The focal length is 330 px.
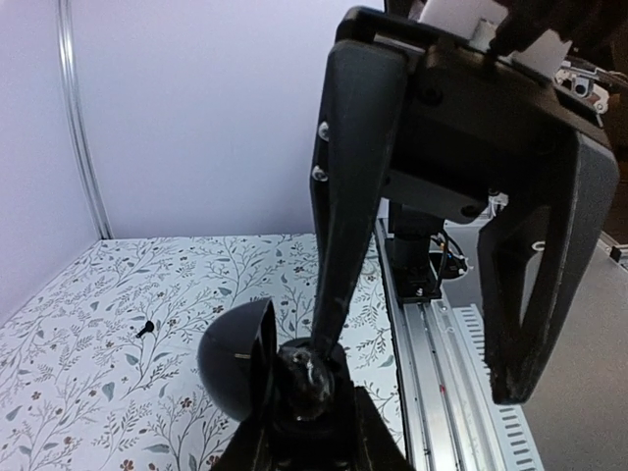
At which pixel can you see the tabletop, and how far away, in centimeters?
[89,305], 51.1 centimeters

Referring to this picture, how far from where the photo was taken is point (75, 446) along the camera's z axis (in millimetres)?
257

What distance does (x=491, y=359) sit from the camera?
8.9 centimetres

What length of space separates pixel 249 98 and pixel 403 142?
0.621 meters

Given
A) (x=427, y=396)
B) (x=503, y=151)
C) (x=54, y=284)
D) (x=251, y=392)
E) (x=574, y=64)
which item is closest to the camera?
(x=251, y=392)

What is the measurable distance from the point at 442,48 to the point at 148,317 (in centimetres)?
53.2

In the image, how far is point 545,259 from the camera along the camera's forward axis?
79mm

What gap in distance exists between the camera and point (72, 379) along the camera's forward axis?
350 mm

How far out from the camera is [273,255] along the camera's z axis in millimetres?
640

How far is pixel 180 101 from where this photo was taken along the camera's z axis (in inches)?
26.59

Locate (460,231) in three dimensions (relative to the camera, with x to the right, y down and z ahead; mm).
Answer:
(318, 0, 665)

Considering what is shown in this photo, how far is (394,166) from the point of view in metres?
0.122

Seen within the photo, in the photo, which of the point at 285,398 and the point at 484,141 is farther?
the point at 484,141

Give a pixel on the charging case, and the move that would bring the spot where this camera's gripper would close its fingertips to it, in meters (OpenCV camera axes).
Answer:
(236, 358), offset (-0.016, -0.024, -0.027)

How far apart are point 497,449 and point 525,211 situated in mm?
282

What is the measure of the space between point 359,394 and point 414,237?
0.456 meters

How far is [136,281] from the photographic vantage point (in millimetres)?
580

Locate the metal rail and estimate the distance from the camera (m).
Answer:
(432, 325), 0.422 m

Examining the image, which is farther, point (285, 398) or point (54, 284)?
point (54, 284)

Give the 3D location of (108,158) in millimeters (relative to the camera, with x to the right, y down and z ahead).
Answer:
(-526, -188, 746)
